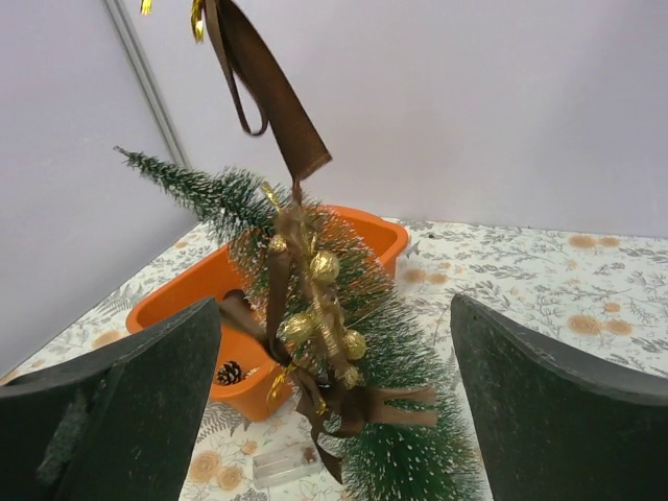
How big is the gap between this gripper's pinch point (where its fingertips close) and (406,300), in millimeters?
531

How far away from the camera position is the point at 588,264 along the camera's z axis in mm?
649

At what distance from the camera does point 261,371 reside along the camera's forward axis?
0.455 metres

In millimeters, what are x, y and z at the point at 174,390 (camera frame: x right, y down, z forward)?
(-44, 36, 109)

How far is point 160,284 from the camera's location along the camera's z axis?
0.846 m

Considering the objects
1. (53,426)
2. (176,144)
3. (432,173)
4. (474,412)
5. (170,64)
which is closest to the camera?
(53,426)

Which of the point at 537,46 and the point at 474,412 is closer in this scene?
the point at 474,412

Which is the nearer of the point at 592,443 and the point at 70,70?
the point at 592,443

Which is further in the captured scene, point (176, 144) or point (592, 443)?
point (176, 144)

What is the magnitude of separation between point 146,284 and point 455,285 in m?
0.624

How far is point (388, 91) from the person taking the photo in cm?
72.1

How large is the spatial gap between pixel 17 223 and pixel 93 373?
34.92 inches

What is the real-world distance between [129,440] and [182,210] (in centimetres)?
108.3

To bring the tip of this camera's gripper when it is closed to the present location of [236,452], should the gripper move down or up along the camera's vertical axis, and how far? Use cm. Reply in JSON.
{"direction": "down", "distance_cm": 22.4}

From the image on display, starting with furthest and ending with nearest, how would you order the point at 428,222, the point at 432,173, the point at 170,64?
1. the point at 170,64
2. the point at 428,222
3. the point at 432,173

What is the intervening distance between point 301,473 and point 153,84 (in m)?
0.902

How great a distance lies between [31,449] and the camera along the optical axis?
5.9cm

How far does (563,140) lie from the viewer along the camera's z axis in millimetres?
644

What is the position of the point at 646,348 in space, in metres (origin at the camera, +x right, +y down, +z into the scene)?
(0.386, 0.116, 0.505)

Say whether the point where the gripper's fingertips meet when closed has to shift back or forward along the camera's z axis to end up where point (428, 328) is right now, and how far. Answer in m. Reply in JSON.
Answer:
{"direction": "forward", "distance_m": 0.457}

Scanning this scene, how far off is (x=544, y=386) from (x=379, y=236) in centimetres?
59.3

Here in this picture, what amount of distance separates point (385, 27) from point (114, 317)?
71.8 cm

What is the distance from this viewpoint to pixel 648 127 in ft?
1.914

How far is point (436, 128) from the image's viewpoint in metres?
0.723

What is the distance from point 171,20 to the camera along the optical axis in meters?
0.830

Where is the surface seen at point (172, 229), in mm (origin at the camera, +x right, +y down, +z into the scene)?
(-436, -68, 1074)

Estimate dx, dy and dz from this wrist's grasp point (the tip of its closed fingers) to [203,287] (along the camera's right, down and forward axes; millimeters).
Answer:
(-220, 34, 523)
